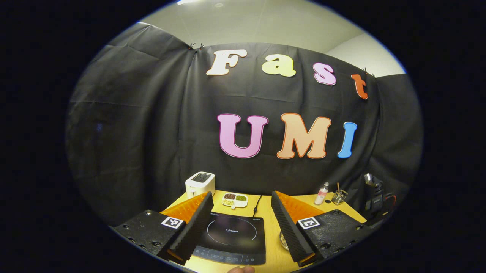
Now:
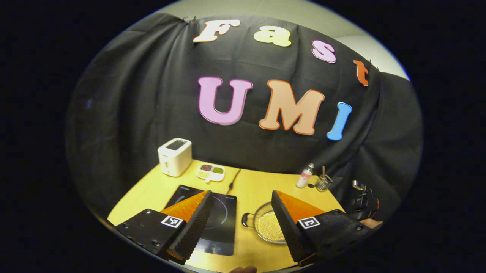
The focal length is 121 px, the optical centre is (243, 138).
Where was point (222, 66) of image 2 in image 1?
[238, 102]
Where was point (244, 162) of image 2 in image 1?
[265, 189]
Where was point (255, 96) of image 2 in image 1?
[270, 129]
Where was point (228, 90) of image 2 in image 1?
[246, 126]
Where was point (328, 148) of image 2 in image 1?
[340, 166]
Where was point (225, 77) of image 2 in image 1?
[242, 113]
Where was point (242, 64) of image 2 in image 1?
[256, 100]
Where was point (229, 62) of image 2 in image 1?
[244, 98]
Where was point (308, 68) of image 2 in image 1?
[313, 95]
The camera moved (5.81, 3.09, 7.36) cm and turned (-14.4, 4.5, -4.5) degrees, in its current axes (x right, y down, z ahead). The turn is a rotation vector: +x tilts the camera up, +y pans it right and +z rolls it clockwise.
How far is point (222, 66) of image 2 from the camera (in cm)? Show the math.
Same point in image 1: (238, 102)
Lens distortion: too large to triangulate
Depth by eye ≈ 55.8 cm
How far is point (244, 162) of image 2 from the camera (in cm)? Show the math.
Same point in image 1: (265, 189)
Lens distortion: too large to triangulate
Depth by eye ≈ 76.9 cm
